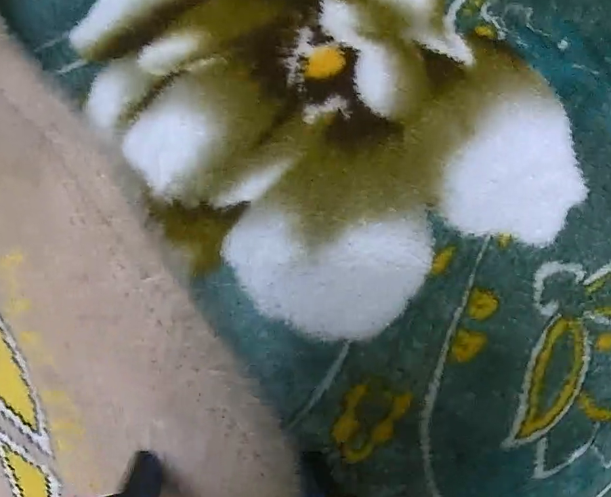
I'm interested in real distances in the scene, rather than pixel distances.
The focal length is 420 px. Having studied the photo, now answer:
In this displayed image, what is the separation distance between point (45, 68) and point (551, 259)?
142 mm

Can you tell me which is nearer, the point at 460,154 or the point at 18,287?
the point at 460,154

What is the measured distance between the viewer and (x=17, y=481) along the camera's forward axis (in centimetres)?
11.1

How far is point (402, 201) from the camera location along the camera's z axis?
8.6cm

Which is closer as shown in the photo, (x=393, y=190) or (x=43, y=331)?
(x=393, y=190)

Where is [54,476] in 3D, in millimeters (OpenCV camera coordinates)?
(-86, 77, 109)

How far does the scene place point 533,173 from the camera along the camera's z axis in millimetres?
80

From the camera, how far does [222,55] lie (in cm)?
9.2

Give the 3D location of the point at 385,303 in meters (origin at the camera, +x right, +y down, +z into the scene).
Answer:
(0.017, 0.011, 0.088)

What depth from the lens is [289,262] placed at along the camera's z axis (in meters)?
0.09

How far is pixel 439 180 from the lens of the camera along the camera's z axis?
8.4 cm

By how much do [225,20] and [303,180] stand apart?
4.6cm

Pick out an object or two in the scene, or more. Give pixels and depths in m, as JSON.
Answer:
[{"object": "green floral blanket", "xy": [521, 215], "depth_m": 0.081}]

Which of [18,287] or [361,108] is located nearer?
[361,108]

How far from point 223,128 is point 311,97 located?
2.1 centimetres

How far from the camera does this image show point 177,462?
10.0 cm

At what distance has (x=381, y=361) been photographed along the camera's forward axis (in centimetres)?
9.0
